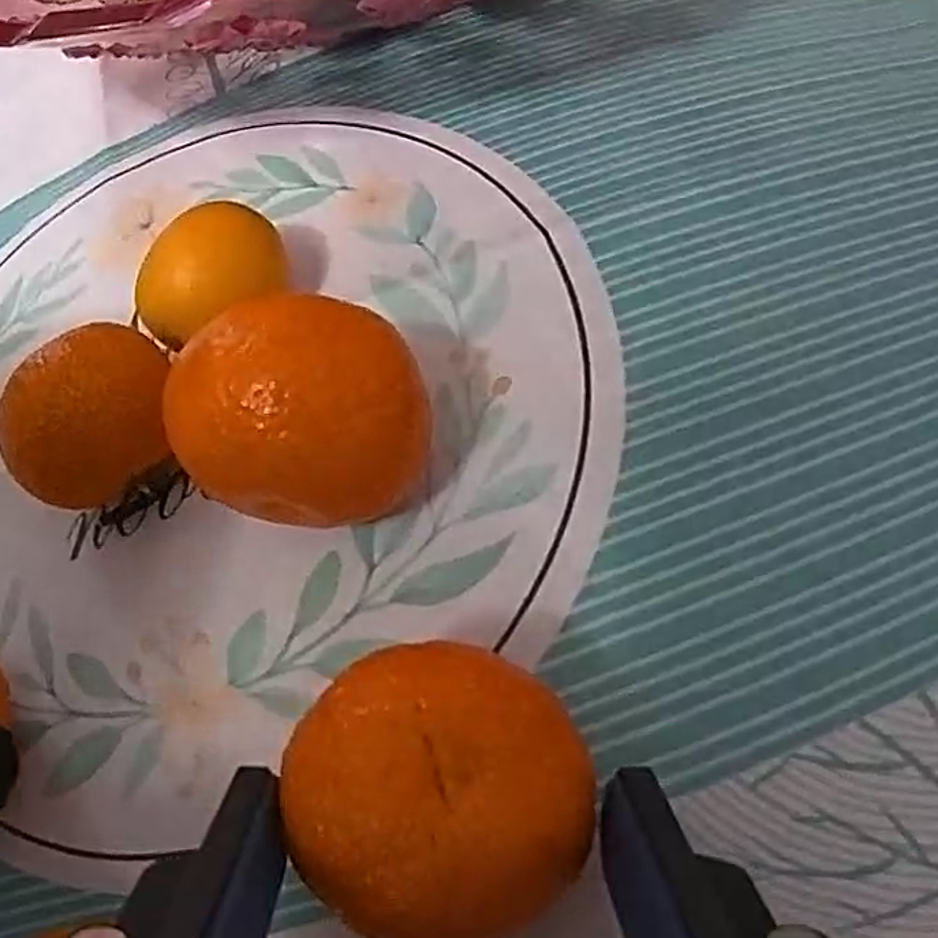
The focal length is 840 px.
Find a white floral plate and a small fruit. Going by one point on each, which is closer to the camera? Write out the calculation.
White floral plate: pixel (163, 643), depth ≈ 15.9 cm
Small fruit: pixel (436, 778), depth ≈ 10.2 cm
Compare the depths: 10.2 < 15.9
Answer: small fruit
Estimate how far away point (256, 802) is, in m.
0.109
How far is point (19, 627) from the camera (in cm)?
16.8
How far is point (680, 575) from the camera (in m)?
0.143
